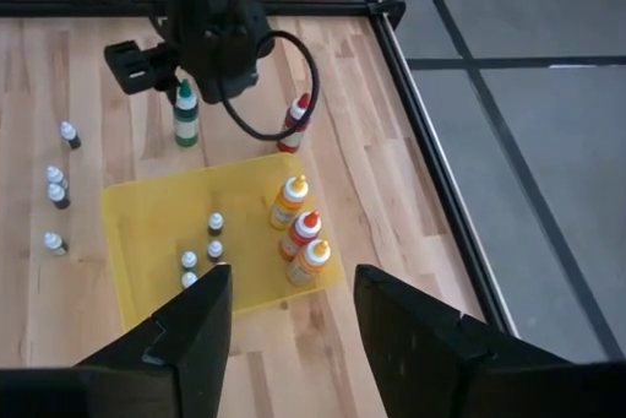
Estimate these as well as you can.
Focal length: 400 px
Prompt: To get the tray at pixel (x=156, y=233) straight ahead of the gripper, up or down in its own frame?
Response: Down.

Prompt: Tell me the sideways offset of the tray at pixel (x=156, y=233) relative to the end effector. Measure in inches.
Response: Left 6.0 inches.

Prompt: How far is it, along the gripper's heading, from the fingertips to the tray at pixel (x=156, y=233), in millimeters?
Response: Roughly 391 millimeters.

